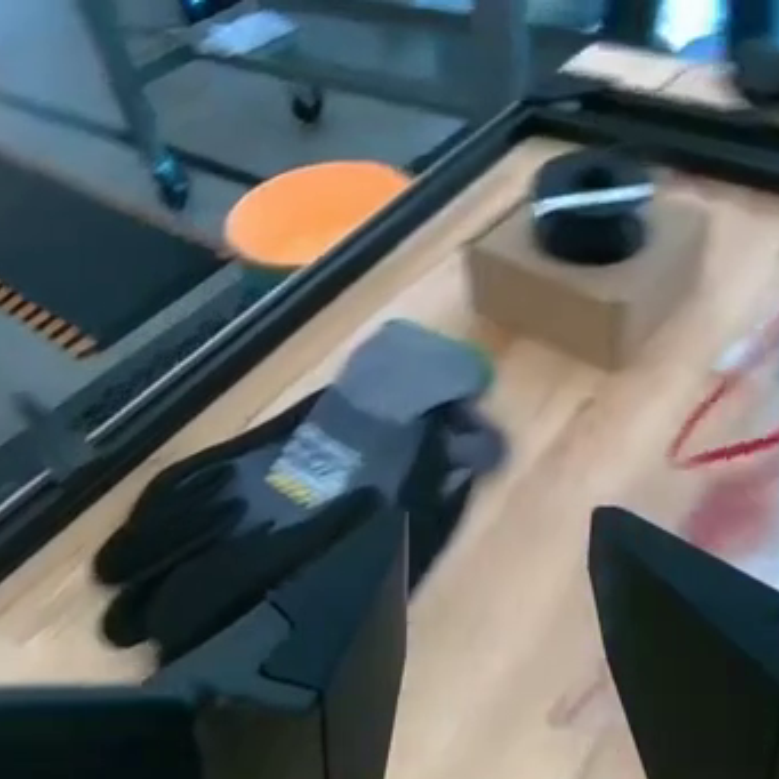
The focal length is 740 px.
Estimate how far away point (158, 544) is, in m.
0.341
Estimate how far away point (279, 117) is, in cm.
254.8
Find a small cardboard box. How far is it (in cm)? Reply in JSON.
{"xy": [595, 309], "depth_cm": 40.2}
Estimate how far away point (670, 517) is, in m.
0.355
